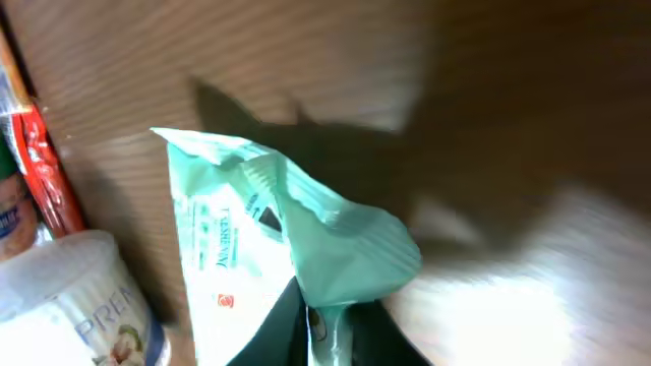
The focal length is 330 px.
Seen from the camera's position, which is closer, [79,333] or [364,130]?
[364,130]

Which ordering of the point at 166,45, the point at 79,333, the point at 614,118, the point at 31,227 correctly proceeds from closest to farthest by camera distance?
the point at 614,118 → the point at 166,45 → the point at 79,333 → the point at 31,227

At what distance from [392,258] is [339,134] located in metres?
0.034

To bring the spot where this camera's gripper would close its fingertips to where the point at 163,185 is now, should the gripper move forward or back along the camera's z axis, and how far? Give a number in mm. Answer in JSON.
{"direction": "forward", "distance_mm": 44}

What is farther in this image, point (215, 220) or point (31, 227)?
point (31, 227)

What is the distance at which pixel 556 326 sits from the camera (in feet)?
0.263

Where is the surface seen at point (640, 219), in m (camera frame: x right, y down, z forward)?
(0.060, 0.007, 0.062)

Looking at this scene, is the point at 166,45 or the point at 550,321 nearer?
the point at 550,321

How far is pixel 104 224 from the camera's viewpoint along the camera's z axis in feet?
0.618

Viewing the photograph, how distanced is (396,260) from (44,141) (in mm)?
191

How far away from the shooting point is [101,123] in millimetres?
142

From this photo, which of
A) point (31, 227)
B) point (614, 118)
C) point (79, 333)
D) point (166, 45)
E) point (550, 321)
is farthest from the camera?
point (31, 227)

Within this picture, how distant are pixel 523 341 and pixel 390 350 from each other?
0.052 meters

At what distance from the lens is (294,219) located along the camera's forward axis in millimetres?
85

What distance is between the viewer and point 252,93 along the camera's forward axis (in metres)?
0.094

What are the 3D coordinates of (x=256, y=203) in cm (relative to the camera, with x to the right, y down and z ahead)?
(-2.0, 0.7, 10.0)

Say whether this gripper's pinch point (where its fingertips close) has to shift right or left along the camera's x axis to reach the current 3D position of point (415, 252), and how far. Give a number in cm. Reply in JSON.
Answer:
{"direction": "right", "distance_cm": 2.4}

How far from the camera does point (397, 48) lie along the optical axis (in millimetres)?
70

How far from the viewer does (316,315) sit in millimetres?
75

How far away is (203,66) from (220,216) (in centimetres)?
4.8

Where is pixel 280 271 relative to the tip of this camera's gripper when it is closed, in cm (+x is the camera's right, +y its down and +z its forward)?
(-1.4, -0.5, 1.3)

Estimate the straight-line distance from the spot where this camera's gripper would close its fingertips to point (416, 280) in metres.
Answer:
0.028

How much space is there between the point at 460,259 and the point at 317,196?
41 millimetres

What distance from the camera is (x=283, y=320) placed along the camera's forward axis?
6.5 cm

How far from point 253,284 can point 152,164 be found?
0.217 ft

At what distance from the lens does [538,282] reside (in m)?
0.077

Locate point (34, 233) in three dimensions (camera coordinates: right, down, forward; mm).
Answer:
(-185, 33, 209)
